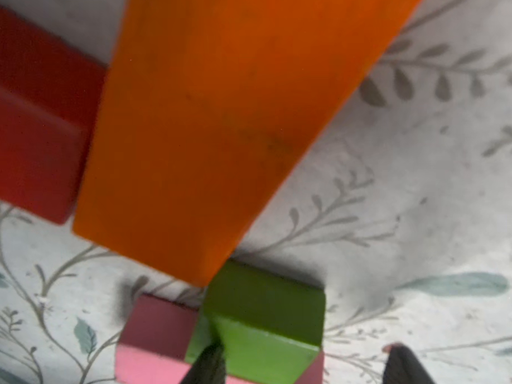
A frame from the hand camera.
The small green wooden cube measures 3.0 cm across.
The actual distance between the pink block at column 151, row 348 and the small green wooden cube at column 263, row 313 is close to 3.9 cm.
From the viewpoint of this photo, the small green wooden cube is 9.1 cm away.
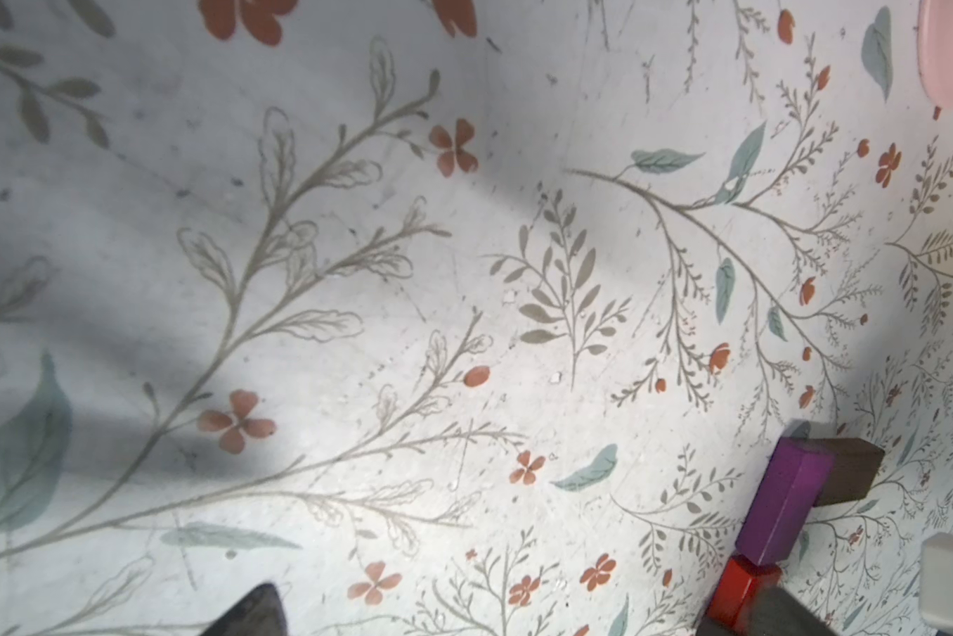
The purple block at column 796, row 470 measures 2.6 cm across.
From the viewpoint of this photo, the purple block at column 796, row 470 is 22.0 cm away.
